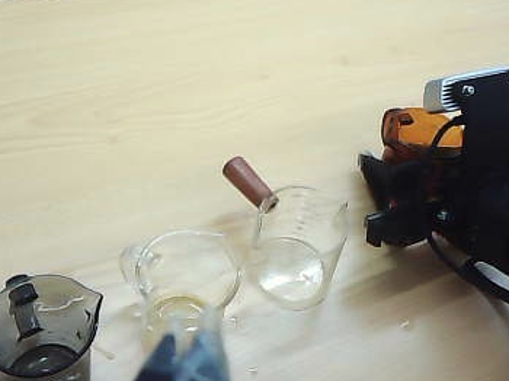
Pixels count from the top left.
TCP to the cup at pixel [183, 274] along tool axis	271 mm
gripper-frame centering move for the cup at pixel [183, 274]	36 mm left / 244 mm down
